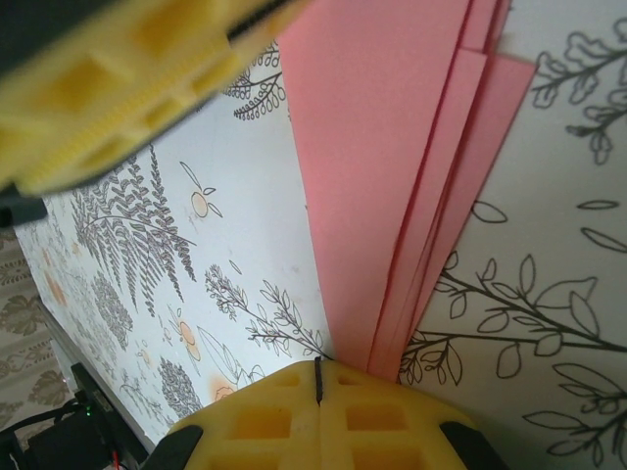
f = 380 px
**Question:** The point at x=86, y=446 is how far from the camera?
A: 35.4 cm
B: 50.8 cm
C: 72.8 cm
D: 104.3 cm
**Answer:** A

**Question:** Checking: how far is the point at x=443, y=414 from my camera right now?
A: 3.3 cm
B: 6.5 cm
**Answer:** B

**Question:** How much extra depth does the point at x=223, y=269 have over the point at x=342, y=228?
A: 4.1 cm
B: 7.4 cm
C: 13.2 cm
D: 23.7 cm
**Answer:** A

